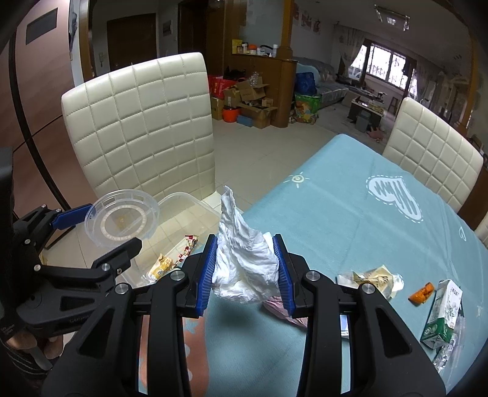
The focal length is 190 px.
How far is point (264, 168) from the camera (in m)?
1.590
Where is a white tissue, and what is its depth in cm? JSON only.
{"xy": [244, 276], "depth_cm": 10.1}
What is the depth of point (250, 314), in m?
0.170
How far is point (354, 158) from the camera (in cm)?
39.5
